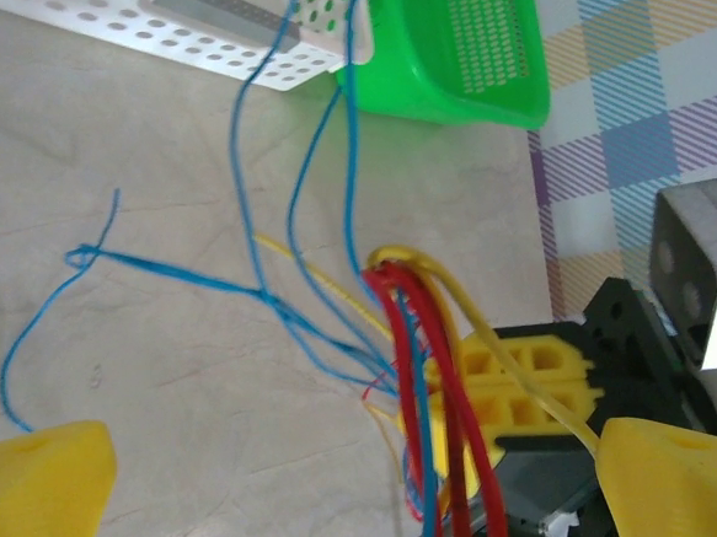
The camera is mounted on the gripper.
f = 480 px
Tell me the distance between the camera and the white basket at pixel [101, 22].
around 24.7 centimeters
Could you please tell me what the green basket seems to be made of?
The green basket seems to be made of plastic.
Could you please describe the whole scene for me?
Blue, red and yellow cords or cables are spread over a pale surface, with some bunched together near a yellow and black object. A white basket and a green basket sit at the top, and a checked cloth is visible on the right. Two yellow gripper tips show at the lower edges.
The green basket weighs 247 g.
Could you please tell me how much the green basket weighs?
The green basket weighs 247 g.
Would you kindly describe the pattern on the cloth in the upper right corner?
It has a checked pattern of coloured squares, some of them filled with diagonal stripes.
